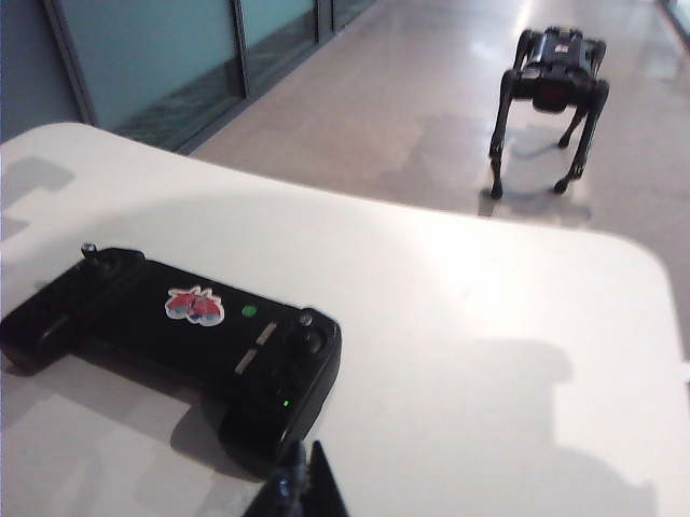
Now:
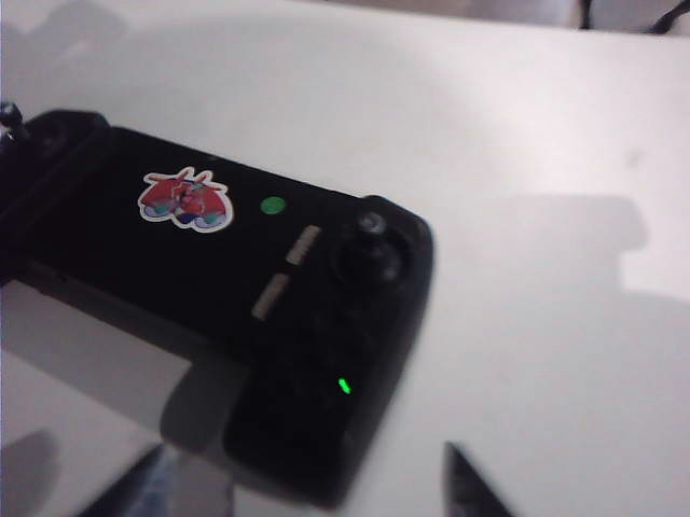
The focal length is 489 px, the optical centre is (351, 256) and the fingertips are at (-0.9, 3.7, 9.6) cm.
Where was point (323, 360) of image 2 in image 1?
[275, 391]
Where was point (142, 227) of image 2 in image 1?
[167, 322]
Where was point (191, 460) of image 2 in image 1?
[191, 460]
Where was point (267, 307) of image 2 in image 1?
[244, 367]
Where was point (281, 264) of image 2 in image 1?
[253, 344]
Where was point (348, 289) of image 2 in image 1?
[291, 357]
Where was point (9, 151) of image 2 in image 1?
[82, 271]
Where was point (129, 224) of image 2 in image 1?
[159, 319]
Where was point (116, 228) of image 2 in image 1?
[151, 322]
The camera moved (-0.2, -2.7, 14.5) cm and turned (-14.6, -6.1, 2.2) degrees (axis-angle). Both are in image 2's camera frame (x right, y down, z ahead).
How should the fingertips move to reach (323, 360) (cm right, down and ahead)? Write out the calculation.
Match in image 1: (275, 391)
Lens distortion: small
Without the rotation = (275, 391) rotated by (14.6, 6.1, -2.2) degrees = (332, 264)
Parallax in y = 264 − 360 = -96 px
Pixels from centre = 264 − 256 = 8 px
Depth = (focal length × move down − pixels from centre × move ahead) ÷ parallax = (489 × (-2.7) − 8 × 14.5) ÷ (-96) = (-1320.3 − 116) ÷ (-96) = -1436.3 ÷ (-96) = 15.0 cm
Right of the camera = (x − centre x) × depth ÷ focal length = (323 − 351) × 15.0 ÷ 489 = -0.9 cm
Down from the camera = (y − centre y) × depth ÷ focal length = (360 − 256) × 15.0 ÷ 489 = 3.2 cm
From the fingertips = (right, down, depth) − fingertips = (-0.9, 3.2, 15.0) − (-0.9, 3.7, 9.6) = (0.0, -0.5, 5.4) cm
Would the fingertips close on that exact spot? no
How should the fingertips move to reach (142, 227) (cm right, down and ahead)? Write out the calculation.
Match in image 1: (167, 322)
Lens distortion: small
Without the rotation = (167, 322) rotated by (14.6, 6.1, -2.2) degrees = (225, 202)
Parallax in x = 225 − 142 = 83 px
Pixels from centre = 225 − 351 = -126 px
Depth = (focal length × move right − pixels from centre × move ahead) ÷ parallax = (489 × (-0.2) − (-126) × 14.5) ÷ 83 = (-97.8 − (-1827)) ÷ 83 = 1729.2 ÷ 83 = 20.8 cm
Right of the camera = (x − centre x) × depth ÷ focal length = (142 − 351) × 20.8 ÷ 489 = -8.9 cm
Down from the camera = (y − centre y) × depth ÷ focal length = (227 − 256) × 20.8 ÷ 489 = -1.2 cm
From the fingertips = (right, down, depth) − fingertips = (-8.9, -1.2, 20.8) − (-0.9, 3.7, 9.6) = (-8.0, -4.9, 11.2) cm
Would the fingertips close on that exact spot? no
